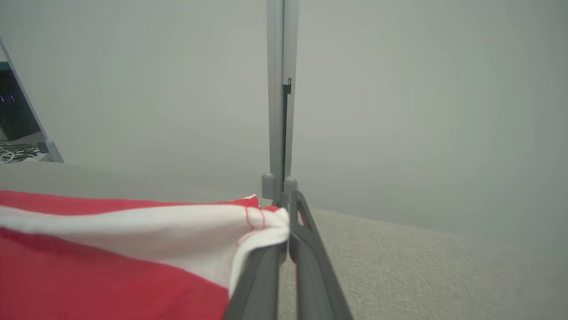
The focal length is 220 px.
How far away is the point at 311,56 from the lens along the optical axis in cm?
47.5

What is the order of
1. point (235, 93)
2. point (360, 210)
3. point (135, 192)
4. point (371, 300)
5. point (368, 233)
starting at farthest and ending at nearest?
point (360, 210)
point (235, 93)
point (135, 192)
point (368, 233)
point (371, 300)

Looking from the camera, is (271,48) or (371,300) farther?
(271,48)

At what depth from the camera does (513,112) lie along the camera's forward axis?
41.3 centimetres

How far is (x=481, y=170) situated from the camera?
0.48 m

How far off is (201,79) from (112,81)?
0.32m

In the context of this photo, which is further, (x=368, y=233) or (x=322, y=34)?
(x=322, y=34)

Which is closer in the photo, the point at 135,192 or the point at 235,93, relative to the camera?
the point at 135,192

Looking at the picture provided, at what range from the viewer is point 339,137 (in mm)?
543

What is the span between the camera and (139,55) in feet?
1.93

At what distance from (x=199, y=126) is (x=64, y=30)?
1.617 ft

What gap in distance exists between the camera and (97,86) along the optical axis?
67.7 cm

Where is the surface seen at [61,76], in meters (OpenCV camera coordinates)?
(-0.740, -0.335, 0.694)

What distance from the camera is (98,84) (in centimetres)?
67.1

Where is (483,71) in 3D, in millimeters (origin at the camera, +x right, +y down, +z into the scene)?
(382, -201, 398)

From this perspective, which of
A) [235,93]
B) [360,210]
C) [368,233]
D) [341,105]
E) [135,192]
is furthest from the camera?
[360,210]

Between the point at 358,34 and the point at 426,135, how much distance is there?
0.26m

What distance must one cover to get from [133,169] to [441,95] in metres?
0.97

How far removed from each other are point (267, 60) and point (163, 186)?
0.36 meters

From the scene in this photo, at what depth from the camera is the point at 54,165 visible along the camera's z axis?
430 mm

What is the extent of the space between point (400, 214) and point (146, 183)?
1.991 ft

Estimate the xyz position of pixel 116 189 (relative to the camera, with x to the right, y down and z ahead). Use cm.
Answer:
(-26.9, 1.9, 34.9)

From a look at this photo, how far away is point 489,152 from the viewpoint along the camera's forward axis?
1.510ft
